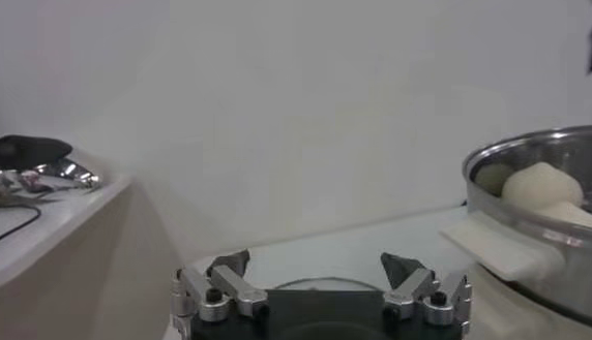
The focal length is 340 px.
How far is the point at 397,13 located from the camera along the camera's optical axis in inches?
23.64

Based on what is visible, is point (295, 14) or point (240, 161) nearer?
point (295, 14)

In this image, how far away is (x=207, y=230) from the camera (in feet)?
2.311

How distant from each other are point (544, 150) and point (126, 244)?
0.738 metres

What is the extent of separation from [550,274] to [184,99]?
583 mm

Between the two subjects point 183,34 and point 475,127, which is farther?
point 475,127

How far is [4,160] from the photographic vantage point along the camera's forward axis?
22.19 inches

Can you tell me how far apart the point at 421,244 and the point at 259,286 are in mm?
301

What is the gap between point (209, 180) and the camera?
26.50 inches

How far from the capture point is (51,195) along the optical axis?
56.4 cm

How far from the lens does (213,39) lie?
597mm

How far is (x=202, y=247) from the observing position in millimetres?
715

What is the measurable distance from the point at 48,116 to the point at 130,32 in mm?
218

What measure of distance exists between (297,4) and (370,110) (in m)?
0.228

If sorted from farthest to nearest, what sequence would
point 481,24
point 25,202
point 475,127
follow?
point 475,127
point 481,24
point 25,202

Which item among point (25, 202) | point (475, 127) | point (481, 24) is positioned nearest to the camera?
point (25, 202)

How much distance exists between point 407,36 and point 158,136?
493 millimetres

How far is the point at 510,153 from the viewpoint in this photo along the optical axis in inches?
15.61

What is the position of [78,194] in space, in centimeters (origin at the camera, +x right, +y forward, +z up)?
(-35.9, 56.4, -4.1)

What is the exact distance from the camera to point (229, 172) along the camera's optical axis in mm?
670

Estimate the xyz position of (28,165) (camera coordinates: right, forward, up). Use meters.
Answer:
(-0.441, 0.566, 0.007)

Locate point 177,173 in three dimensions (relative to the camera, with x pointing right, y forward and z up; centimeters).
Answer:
(-23.0, 66.5, -0.6)

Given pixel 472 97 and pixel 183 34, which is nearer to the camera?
pixel 183 34
